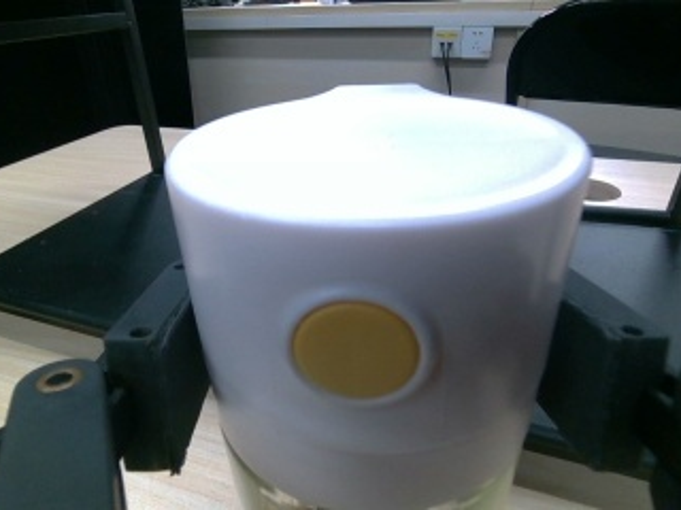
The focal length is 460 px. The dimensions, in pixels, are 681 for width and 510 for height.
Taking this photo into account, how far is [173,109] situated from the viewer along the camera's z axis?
1543 mm

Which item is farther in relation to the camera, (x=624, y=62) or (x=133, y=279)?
(x=624, y=62)

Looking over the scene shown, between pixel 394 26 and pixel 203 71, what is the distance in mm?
731

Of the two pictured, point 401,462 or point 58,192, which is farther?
point 58,192

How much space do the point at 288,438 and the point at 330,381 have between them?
15mm

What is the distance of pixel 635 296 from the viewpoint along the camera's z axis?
0.294 m

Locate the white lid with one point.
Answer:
[371,296]

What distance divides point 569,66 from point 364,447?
0.968m

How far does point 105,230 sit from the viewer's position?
385 millimetres

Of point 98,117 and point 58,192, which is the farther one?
point 98,117

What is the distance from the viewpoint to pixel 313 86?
63.60 inches

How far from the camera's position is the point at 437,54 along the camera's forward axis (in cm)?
144.5

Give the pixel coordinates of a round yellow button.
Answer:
[356, 349]

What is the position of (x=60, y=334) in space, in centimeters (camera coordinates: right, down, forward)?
(-18.3, 5.2, 29.3)

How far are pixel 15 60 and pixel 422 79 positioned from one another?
1.176 metres

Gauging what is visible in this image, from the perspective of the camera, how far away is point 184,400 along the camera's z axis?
0.077 meters

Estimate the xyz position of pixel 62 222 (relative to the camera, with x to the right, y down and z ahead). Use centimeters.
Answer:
(-24.8, -2.9, 40.1)

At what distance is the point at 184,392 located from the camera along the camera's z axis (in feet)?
0.253

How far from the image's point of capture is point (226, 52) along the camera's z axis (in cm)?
164.0
